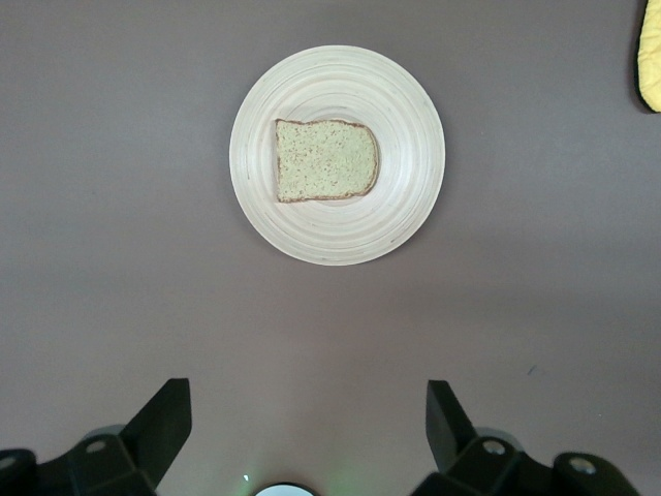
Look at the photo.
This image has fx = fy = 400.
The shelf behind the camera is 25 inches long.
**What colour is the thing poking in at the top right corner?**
Pale yellow

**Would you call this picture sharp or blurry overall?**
Sharp

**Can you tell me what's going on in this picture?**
A slice of bread sits on a round white plate on a grey surface, with two dark gripper fingers at the bottom edge.

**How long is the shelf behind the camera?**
The shelf is 25 inches long.

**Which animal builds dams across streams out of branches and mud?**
The beaver

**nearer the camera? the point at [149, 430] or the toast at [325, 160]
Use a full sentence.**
Of the point at [149, 430] and the toast at [325, 160], the one in front from the camera's view is the point at [149, 430].

